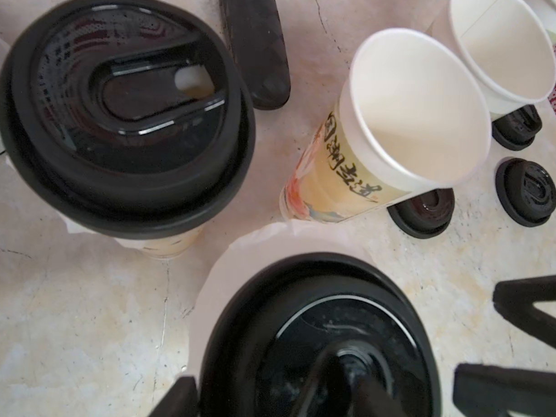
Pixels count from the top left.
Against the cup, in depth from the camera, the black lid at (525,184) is farther.
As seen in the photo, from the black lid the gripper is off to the left.
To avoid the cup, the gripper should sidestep left.
